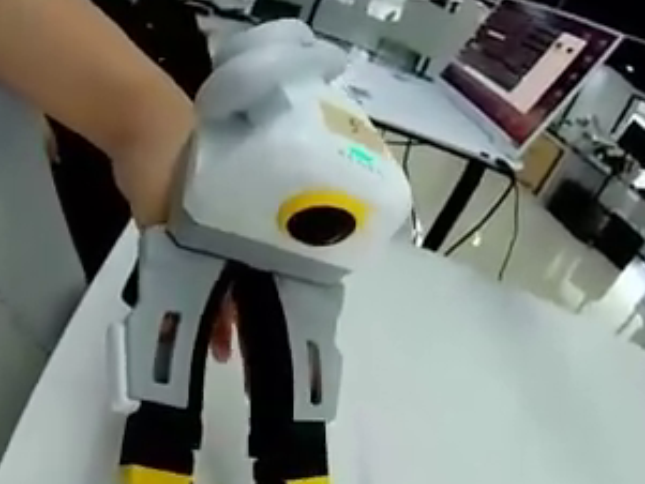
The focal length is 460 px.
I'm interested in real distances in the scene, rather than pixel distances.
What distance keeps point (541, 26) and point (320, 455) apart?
2.389 feet

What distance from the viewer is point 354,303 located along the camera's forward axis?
0.43 metres

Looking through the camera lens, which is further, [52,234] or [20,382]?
[52,234]

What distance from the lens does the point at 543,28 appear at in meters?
0.61

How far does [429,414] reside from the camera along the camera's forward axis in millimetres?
343

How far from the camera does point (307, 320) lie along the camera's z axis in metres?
0.18

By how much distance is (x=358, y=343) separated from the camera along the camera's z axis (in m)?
0.38

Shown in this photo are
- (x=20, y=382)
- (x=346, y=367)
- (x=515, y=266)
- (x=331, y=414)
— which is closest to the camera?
(x=331, y=414)

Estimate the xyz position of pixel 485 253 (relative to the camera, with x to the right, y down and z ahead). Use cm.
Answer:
(106.4, 3.9, 285.0)

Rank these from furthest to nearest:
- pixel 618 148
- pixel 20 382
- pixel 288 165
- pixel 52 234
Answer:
1. pixel 618 148
2. pixel 52 234
3. pixel 20 382
4. pixel 288 165

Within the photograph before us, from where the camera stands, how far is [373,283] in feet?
1.55

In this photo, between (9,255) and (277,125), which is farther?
(9,255)

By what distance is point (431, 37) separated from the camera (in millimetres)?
4918

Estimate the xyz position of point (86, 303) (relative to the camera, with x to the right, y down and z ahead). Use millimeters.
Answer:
(-174, 40, 303)

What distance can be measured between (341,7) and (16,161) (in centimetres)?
532.8

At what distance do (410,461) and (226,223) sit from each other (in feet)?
0.79

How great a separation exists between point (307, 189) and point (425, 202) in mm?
2814

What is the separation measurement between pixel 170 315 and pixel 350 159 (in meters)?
0.08

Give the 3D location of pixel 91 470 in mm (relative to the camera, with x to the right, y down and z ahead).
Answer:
(-126, 121, 201)

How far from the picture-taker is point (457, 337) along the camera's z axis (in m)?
0.46

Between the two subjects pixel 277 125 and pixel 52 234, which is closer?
pixel 277 125

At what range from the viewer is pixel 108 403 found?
0.793ft

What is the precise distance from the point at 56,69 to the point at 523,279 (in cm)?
300.8
